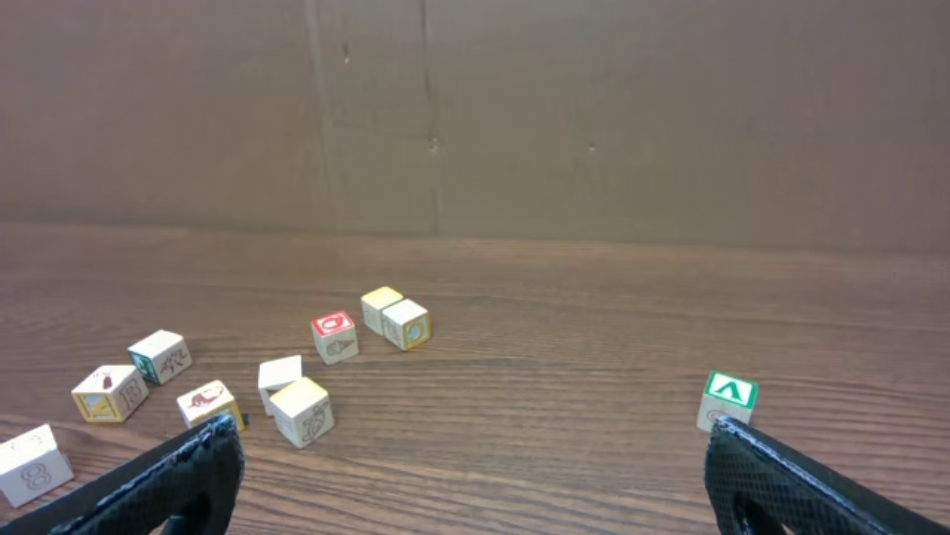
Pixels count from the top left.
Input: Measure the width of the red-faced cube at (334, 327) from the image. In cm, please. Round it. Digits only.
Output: 3
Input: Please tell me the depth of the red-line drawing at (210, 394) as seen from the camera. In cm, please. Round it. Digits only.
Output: 34
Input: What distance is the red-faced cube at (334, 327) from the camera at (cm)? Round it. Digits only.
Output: 41
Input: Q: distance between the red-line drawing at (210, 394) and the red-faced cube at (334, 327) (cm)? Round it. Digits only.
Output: 10
